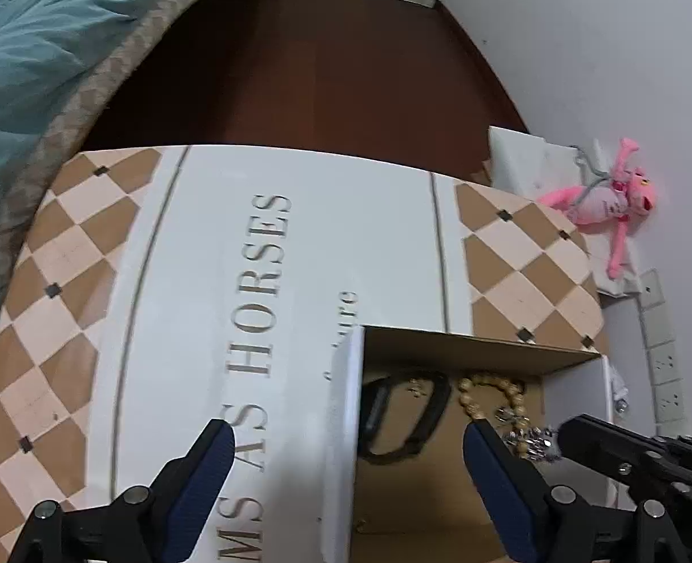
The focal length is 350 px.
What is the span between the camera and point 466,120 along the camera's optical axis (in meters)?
1.128

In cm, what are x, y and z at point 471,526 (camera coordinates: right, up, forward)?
(8.9, -16.6, 18.8)

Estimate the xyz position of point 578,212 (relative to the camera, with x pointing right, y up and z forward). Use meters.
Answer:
(0.534, 0.178, 0.673)

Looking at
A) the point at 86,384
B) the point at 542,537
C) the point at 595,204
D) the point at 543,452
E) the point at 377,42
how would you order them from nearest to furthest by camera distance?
the point at 542,537
the point at 86,384
the point at 543,452
the point at 595,204
the point at 377,42

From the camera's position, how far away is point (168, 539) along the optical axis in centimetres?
5.4

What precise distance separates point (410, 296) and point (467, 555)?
0.178 m

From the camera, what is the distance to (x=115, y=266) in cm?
22.1

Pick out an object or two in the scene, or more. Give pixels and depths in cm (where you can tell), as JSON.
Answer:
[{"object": "band", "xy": [401, 414]}, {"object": "beads", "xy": [493, 396], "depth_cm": 23.1}]

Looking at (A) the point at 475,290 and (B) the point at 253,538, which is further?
(A) the point at 475,290

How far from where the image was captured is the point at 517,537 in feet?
0.202

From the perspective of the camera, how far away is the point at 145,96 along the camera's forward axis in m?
0.905

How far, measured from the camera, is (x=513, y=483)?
72 mm

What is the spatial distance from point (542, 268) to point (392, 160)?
73.0 centimetres

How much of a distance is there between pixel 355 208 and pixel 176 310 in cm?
15.7

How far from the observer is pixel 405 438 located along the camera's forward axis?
0.682 feet

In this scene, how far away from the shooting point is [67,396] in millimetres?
175

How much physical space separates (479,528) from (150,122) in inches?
45.73

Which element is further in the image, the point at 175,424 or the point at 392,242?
the point at 392,242
